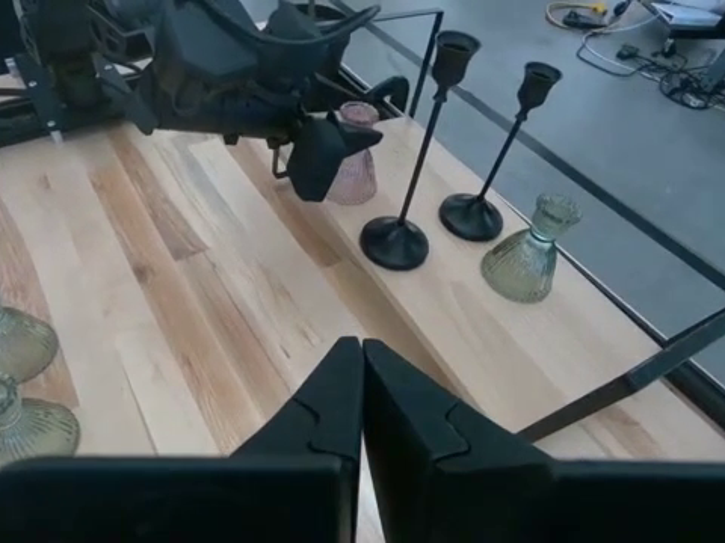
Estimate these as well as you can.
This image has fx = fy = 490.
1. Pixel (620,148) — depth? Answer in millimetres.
About 2379 millimetres
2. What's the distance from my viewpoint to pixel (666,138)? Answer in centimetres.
About 249.2 centimetres
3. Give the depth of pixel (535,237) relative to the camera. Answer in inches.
About 17.7 inches
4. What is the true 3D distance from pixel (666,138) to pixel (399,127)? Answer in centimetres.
About 236.2 centimetres
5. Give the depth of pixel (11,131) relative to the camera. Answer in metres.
About 0.594 metres
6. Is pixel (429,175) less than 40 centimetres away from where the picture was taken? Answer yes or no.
No
